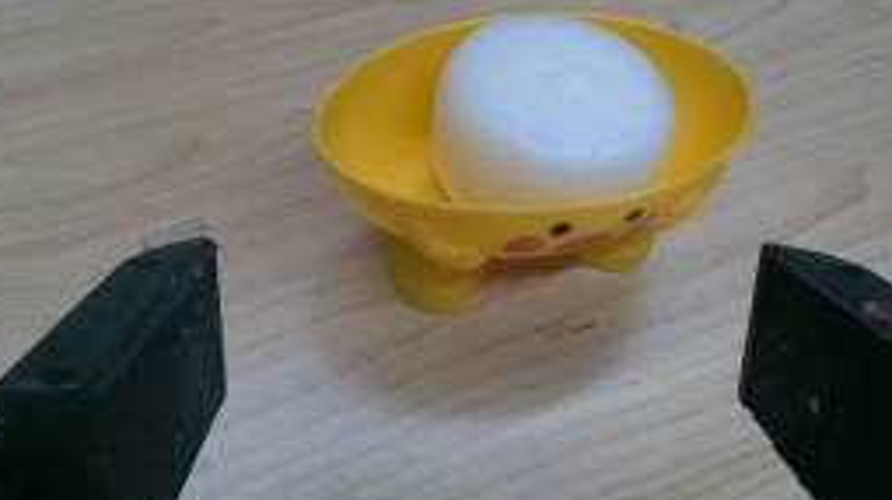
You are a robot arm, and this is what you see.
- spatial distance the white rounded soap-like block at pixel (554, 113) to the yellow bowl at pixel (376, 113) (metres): 0.053
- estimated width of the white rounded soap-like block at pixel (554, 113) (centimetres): 6.4
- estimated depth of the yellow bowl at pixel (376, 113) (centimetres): 22.0
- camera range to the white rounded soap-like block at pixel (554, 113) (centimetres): 19.5
